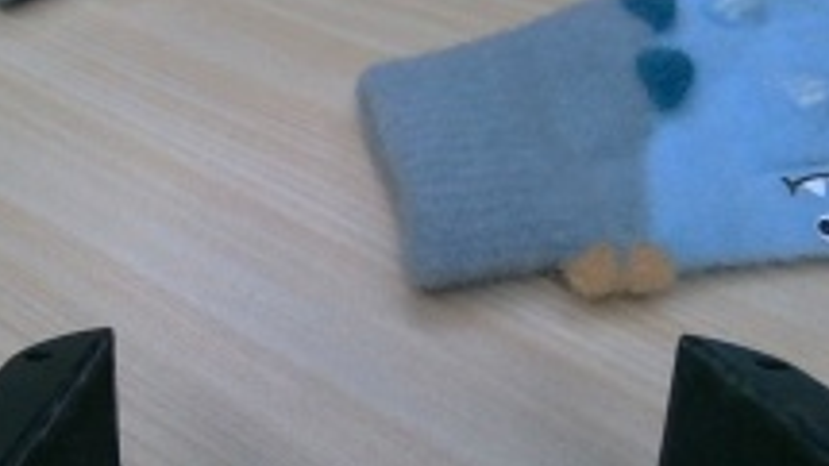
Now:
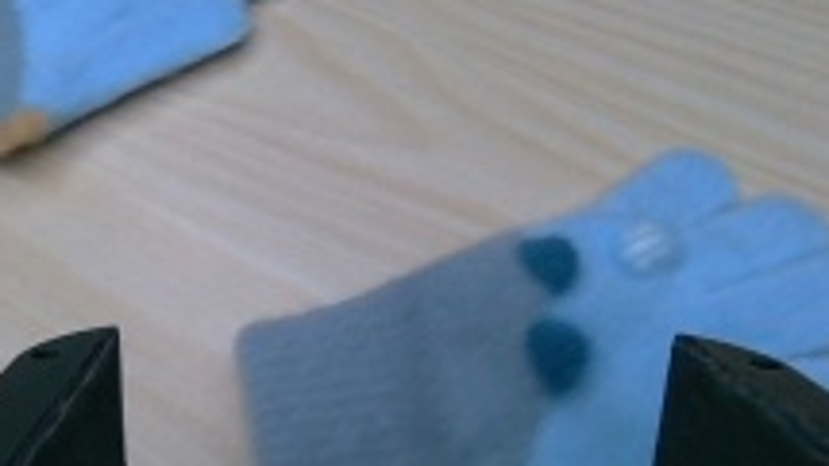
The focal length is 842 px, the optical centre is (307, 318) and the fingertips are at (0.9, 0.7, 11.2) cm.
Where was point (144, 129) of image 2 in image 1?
out of view
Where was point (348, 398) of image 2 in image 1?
[468, 119]
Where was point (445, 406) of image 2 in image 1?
[560, 123]
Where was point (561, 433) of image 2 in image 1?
[673, 144]
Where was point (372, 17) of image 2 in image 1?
out of view
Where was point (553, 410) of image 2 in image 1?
[664, 124]
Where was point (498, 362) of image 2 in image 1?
[608, 87]
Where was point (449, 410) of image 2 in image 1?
[565, 126]
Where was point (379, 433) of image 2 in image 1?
[498, 145]
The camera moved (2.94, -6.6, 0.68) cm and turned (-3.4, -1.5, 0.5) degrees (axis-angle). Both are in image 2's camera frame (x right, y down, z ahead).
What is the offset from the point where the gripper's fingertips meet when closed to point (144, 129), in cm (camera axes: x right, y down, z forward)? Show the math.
In image 1: out of view, so can't triangulate
Depth ≈ 21.4 cm
Right of the camera = (x − centre x) × depth / focal length = (144 − 307) × 21.4 / 842 = -4.1 cm
Down from the camera = (y − centre y) × depth / focal length = (129 − 318) × 21.4 / 842 = -4.8 cm
Offset = (right, down, depth) − fingertips = (-4.1, -4.8, 21.4) − (0.9, 0.7, 11.2) = (-5.0, -5.5, 10.2) cm
Between the fingers? no
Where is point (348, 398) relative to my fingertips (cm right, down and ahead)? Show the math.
In image 1: (468, 119)
Lens distortion: small
Without the rotation = (468, 119) rotated by (3.4, 1.5, -0.5) degrees = (492, 63)
Disparity in y = 63 − 398 = -335 px
Pixels from centre = 63 − 318 = -255 px
Depth = (focal length × move down − pixels from centre × move ahead) / disparity = (842 × (-6.6) − (-255) × 0.68) / (-335) = (-5557.2 − (-173.4)) / (-335) = -5383.8 / (-335) = 16.1 cm
Right of the camera = (x − centre x) × depth / focal length = (348 − 307) × 16.1 / 842 = 0.8 cm
Down from the camera = (y − centre y) × depth / focal length = (398 − 318) × 16.1 / 842 = 1.5 cm
Offset = (right, down, depth) − fingertips = (0.8, 1.5, 16.1) − (0.9, 0.7, 11.2) = (-0.1, 0.8, 4.9) cm
Between the fingers? no
